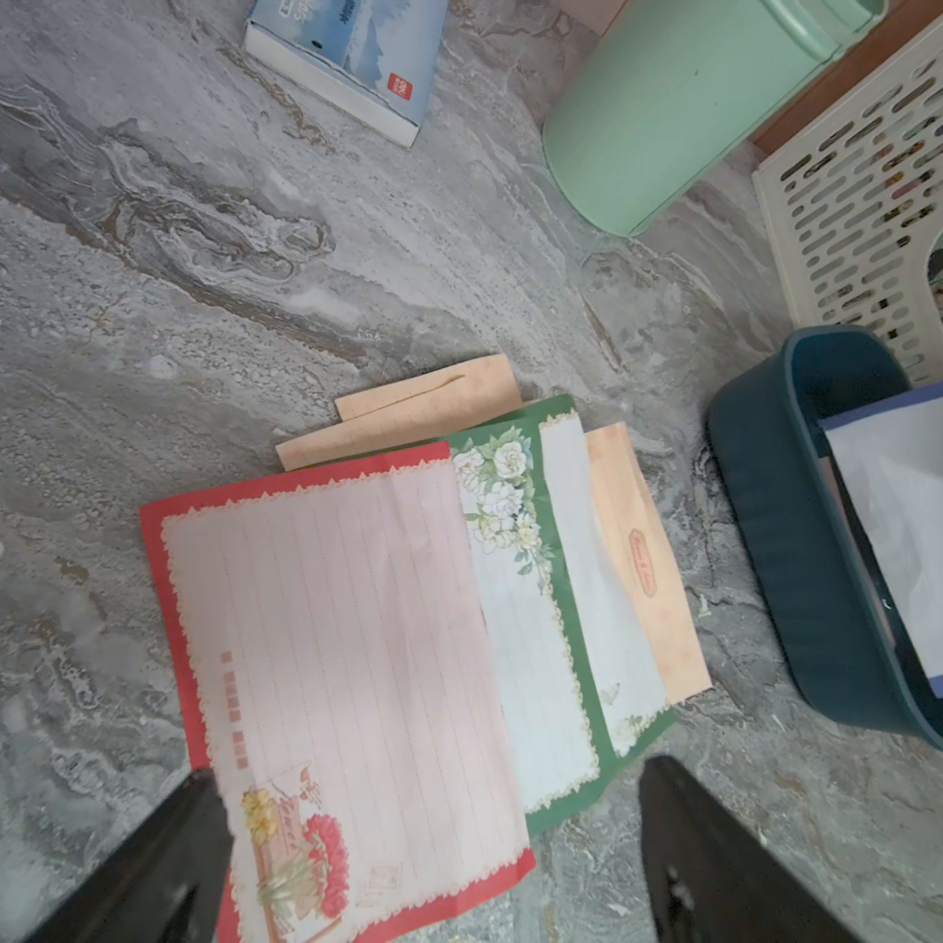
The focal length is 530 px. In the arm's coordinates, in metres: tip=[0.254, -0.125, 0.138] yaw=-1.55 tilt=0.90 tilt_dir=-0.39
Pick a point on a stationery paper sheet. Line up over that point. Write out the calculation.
Stationery paper sheet: at (313, 571)
Where the gripper would land: (288, 726)
Gap right in the picture ≈ 0.004 m
Gap up in the picture ≈ 0.054 m
Picture right, in the arm's axes = (cos(yaw), sin(yaw)) = (cos(-1.55), sin(-1.55)) = (0.021, -1.000)
Picture up, in the arm's axes = (-sin(yaw), cos(yaw)) = (1.000, 0.021)
Move = gap right · picture right + gap up · picture up = 0.004 · (0.021, -1.000) + 0.054 · (1.000, 0.021) = (0.054, -0.003) m
Target = tip + move = (0.254, -0.125) + (0.054, -0.003) = (0.308, -0.128) m
Length of the move = √(0.054² + (-0.003)²) = 0.054 m
Lined up already (within 0.02 m)? 0.054 ≥ 0.02, so no
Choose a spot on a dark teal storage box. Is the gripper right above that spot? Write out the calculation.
Dark teal storage box: at (832, 371)
Where the gripper would land: (288, 726)
Gap right in the picture ≈ 0.359 m
Gap up in the picture ≈ 0.211 m
Picture right, in the arm's axes = (cos(yaw), sin(yaw)) = (cos(-1.55), sin(-1.55)) = (0.021, -1.000)
Picture up, in the arm's axes = (-sin(yaw), cos(yaw)) = (1.000, 0.021)
Move = gap right · picture right + gap up · picture up = 0.359 · (0.021, -1.000) + 0.211 · (1.000, 0.021) = (0.219, -0.355) m
Target = tip + move = (0.254, -0.125) + (0.219, -0.355) = (0.473, -0.480) m
Length of the move = √(0.219² + (-0.355)²) = 0.417 m
Lined up (within 0.02 m)? 0.417 ≥ 0.02, so no
